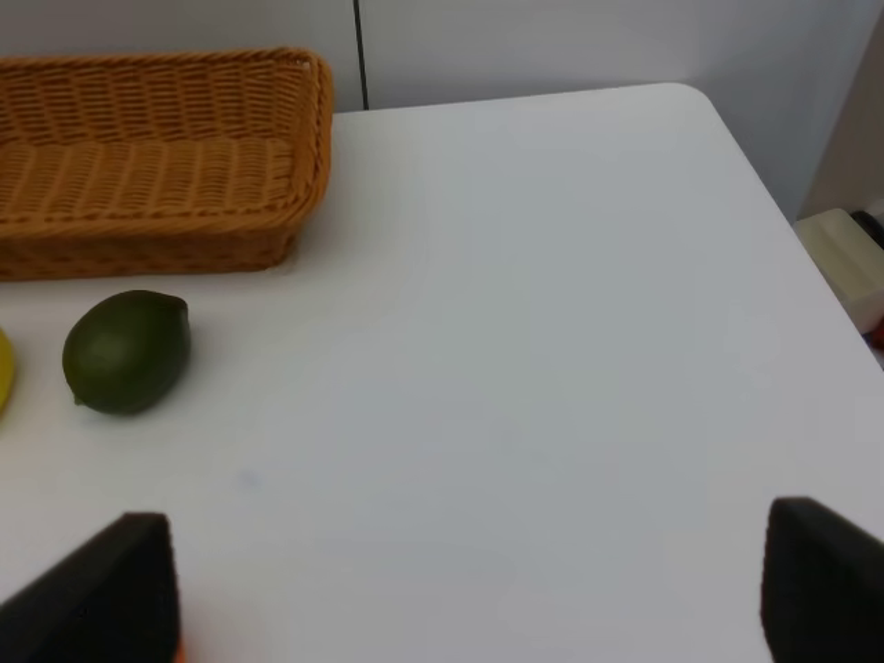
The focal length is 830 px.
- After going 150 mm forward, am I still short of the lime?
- Yep
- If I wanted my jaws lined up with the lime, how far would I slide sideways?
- Left 169 mm
